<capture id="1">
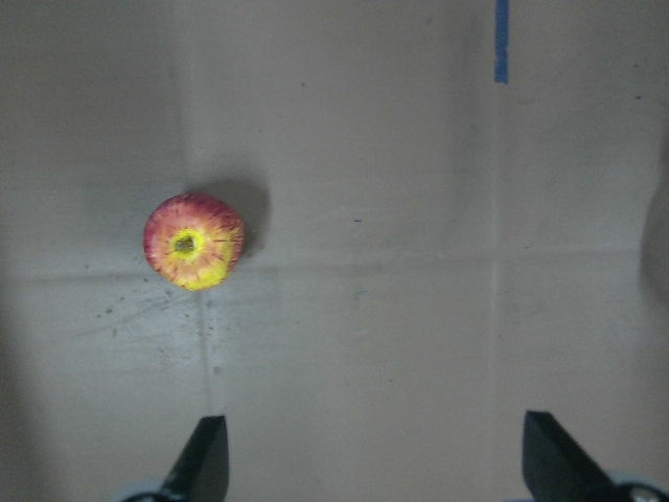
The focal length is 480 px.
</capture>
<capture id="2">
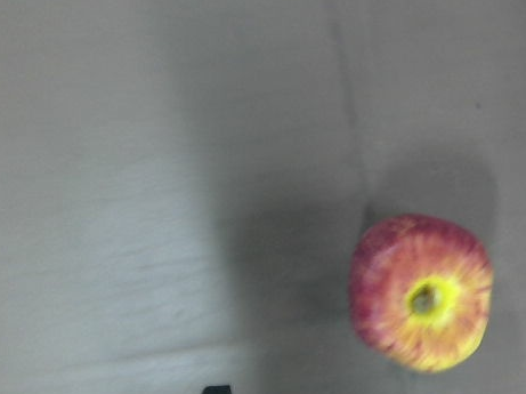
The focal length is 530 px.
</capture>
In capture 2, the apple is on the right.
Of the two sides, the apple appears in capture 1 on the left.
